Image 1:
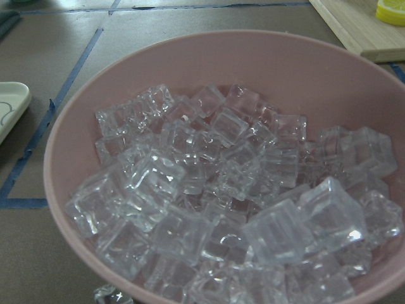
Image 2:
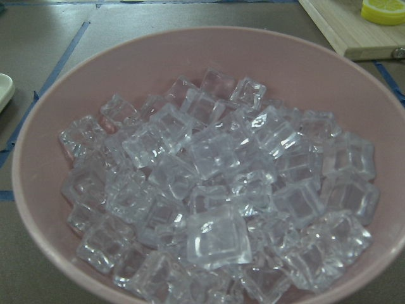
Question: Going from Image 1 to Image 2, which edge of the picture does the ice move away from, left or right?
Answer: right

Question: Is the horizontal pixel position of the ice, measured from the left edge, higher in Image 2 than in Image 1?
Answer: no

